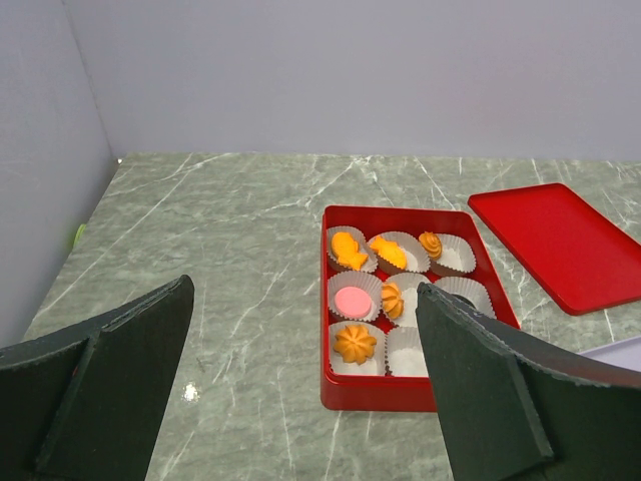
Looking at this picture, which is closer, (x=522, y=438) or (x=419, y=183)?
(x=522, y=438)

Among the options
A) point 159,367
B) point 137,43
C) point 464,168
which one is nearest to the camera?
point 159,367

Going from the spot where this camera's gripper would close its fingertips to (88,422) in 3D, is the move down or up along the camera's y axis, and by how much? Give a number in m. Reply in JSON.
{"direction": "down", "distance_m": 0.021}

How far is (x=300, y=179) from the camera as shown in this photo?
67.1 cm

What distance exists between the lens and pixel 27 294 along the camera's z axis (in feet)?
1.512

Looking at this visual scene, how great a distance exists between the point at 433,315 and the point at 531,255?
51.0 centimetres

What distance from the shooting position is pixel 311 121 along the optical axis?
2.290ft

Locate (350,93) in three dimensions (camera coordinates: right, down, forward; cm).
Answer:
(5.3, -25.6, 67.1)

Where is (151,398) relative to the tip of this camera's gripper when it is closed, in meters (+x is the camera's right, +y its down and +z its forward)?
(-0.043, 0.028, -0.035)

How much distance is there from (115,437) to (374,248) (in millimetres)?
453

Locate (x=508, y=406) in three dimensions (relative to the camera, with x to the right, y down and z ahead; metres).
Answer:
(0.038, 0.033, 0.078)

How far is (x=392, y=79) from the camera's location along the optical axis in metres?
0.658

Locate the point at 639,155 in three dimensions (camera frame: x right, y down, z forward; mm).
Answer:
(650, -177, 787)

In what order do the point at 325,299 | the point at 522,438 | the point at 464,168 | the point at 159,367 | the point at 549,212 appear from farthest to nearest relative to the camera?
the point at 464,168, the point at 549,212, the point at 325,299, the point at 159,367, the point at 522,438

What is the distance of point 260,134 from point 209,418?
0.494 metres

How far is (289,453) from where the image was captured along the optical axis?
353mm

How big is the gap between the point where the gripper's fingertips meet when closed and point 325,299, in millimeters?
265

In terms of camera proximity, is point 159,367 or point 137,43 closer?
point 159,367

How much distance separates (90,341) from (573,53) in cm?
80.9

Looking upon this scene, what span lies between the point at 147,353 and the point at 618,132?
3.040ft

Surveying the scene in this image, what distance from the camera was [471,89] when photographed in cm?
67.8

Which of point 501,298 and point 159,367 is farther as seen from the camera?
point 501,298

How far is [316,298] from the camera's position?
1.592 ft

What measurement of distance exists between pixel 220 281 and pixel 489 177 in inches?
20.17

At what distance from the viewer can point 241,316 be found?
46.0cm

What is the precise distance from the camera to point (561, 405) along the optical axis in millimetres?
61

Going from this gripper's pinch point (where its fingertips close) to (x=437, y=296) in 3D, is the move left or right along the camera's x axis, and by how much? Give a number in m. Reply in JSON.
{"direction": "right", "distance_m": 0.044}
